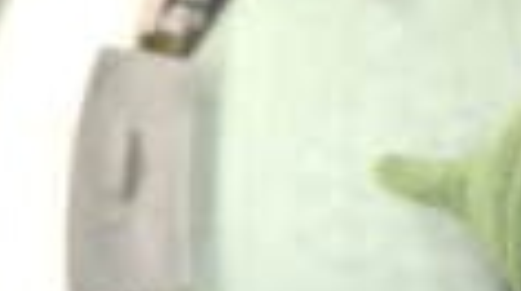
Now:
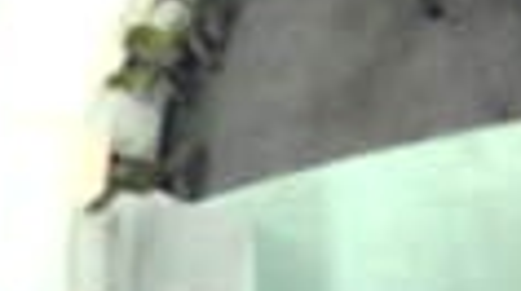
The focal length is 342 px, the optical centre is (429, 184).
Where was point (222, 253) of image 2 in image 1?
[163, 86]
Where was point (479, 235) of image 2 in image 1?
out of view
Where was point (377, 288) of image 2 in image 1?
[253, 38]
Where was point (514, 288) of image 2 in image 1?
out of view
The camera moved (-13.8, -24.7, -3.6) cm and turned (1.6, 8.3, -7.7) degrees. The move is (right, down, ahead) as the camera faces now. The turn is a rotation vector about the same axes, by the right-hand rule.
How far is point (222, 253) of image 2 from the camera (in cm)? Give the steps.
Same point in image 1: (163, 86)
Lens distortion: too large to triangulate
Depth by eye ≈ 35.1 cm
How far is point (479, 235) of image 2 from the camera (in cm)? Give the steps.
Same point in image 1: out of view, so can't triangulate
Depth by eye ≈ 26.3 cm
